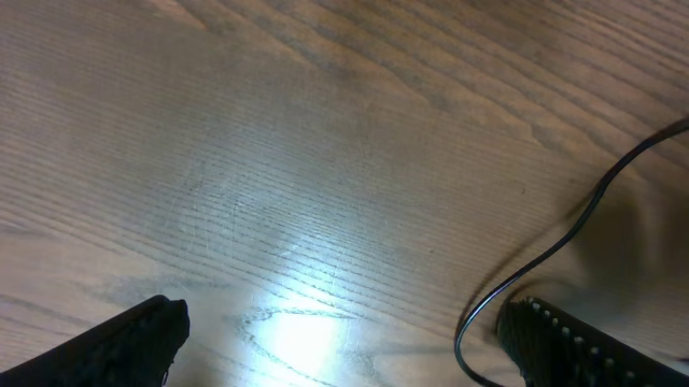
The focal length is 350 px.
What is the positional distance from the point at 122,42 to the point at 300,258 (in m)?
0.20

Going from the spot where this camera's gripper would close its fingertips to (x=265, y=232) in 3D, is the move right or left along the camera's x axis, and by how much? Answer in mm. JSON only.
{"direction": "left", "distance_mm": 63}

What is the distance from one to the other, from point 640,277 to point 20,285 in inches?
20.23

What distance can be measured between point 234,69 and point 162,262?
0.16 meters

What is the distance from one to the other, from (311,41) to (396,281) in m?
0.19

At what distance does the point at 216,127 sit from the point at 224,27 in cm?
6.7

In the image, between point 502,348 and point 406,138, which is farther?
point 502,348

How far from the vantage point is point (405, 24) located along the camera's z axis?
0.23 m

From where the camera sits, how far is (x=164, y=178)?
0.26 metres

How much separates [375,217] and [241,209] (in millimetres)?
103

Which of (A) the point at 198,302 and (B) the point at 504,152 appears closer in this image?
(B) the point at 504,152

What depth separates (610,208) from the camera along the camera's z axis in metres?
0.28

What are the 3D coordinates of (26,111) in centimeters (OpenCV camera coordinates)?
(-22.6, -5.8, 24.3)

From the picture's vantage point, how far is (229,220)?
0.27 metres

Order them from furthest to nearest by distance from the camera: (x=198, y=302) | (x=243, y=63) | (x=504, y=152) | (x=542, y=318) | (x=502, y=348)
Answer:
(x=502, y=348) > (x=198, y=302) > (x=504, y=152) > (x=243, y=63) > (x=542, y=318)

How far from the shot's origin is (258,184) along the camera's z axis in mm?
263

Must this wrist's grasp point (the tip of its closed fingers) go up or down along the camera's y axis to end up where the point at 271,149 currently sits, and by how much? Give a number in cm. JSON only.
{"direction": "up", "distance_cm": 6.6}

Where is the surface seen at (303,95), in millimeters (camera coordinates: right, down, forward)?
(-31, -70, 246)

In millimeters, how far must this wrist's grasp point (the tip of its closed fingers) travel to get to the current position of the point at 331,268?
190

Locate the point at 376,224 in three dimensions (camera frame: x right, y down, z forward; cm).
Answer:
(2.3, 2.3, 27.4)

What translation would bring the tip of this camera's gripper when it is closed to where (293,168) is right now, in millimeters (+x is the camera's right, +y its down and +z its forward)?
(-39, -53, 165)

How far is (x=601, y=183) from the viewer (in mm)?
270

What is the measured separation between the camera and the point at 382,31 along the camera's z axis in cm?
23.6

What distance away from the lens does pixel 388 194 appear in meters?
0.27

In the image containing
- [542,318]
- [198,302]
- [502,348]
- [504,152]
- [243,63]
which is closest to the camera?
[542,318]

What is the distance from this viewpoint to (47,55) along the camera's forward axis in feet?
0.77

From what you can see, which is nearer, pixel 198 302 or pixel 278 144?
pixel 278 144
